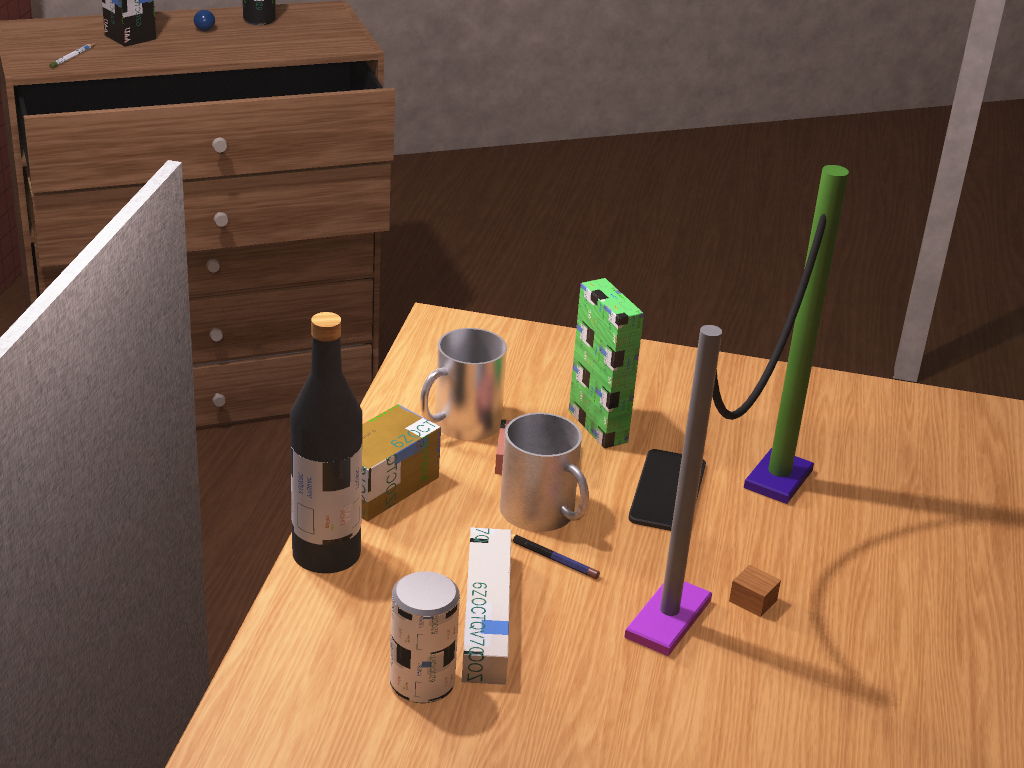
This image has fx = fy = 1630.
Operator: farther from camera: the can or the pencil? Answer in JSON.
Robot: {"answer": "pencil"}
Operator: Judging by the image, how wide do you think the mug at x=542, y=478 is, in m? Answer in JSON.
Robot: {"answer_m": 0.09}
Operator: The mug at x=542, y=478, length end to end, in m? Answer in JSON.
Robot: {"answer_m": 0.14}
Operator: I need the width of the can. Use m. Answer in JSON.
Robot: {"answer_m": 0.06}
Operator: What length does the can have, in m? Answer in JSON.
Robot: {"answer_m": 0.13}
